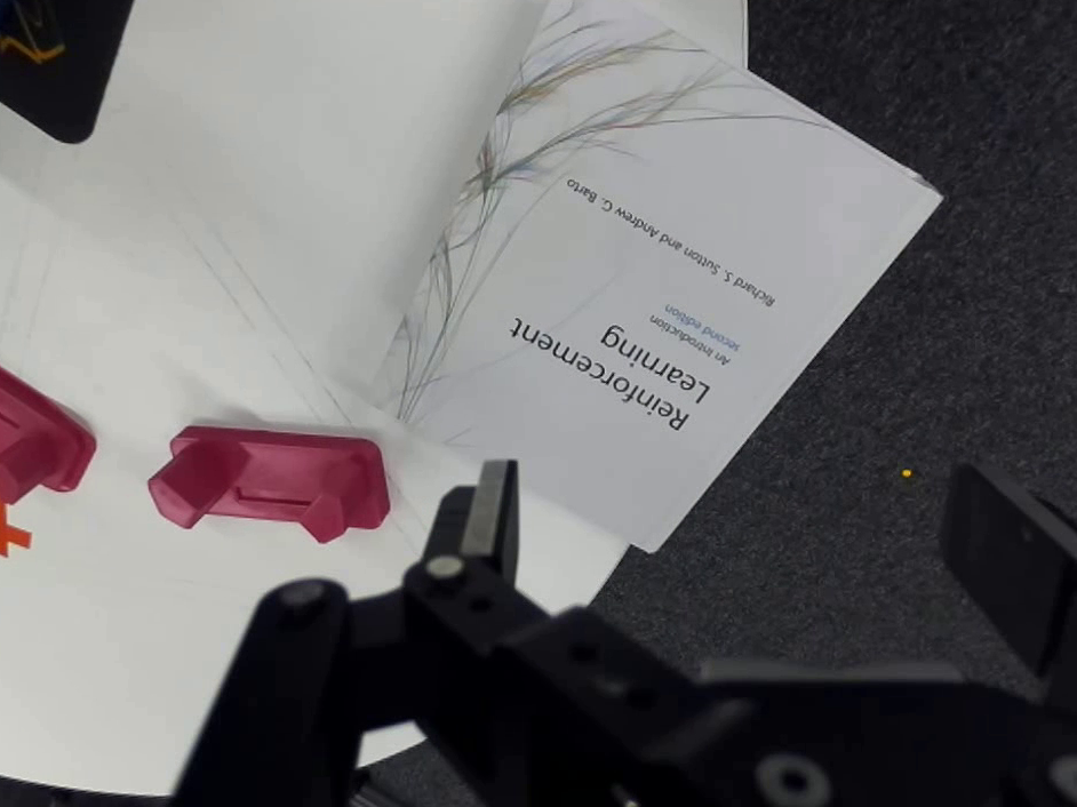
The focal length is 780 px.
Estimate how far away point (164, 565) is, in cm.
57.8
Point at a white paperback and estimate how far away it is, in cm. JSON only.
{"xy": [680, 228], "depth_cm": 35.1}
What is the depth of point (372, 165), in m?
0.40
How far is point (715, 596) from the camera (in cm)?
149.0
